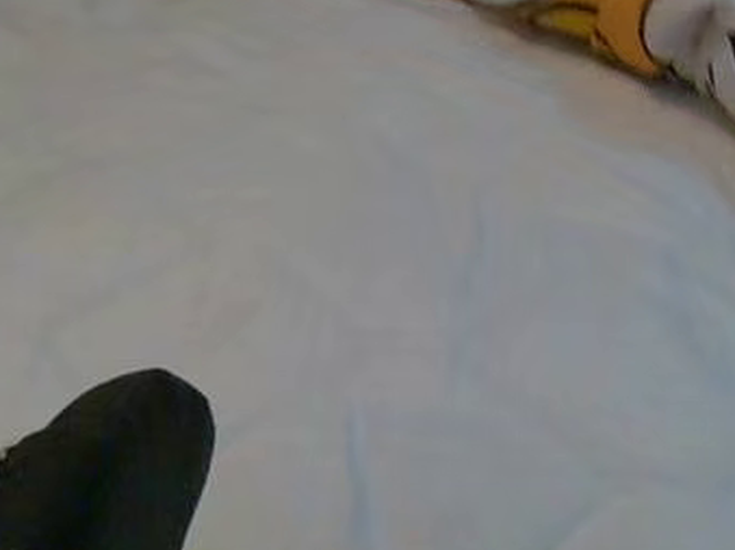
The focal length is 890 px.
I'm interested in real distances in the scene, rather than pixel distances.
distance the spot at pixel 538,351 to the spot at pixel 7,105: 43.6 cm.
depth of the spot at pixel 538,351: 35.3 cm.
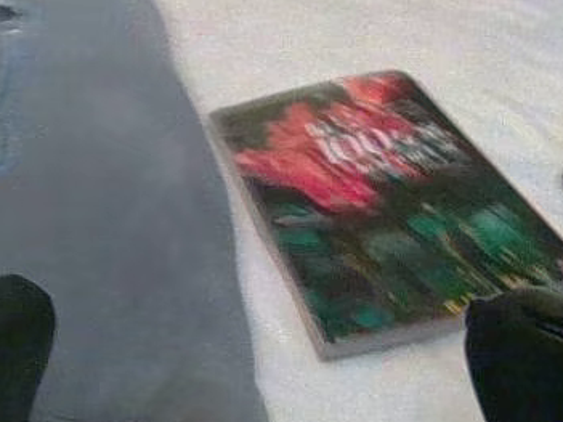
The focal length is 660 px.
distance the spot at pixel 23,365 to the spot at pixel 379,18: 55.8 cm.
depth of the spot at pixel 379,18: 59.8 cm.
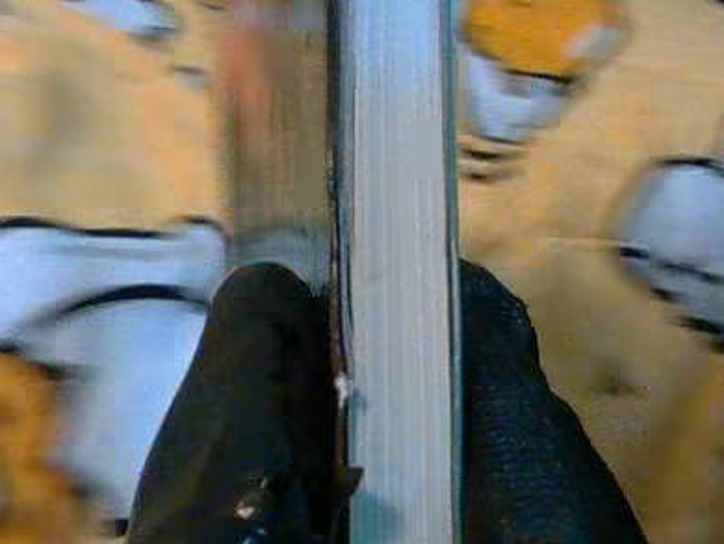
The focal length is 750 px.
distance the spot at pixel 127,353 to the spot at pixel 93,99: 18.1 cm.
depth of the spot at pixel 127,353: 29.5 cm.
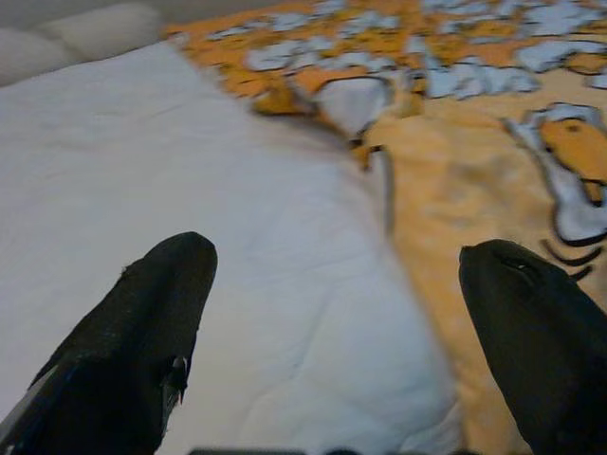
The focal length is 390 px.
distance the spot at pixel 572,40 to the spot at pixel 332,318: 66.1 cm.
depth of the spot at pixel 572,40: 65.0 cm.
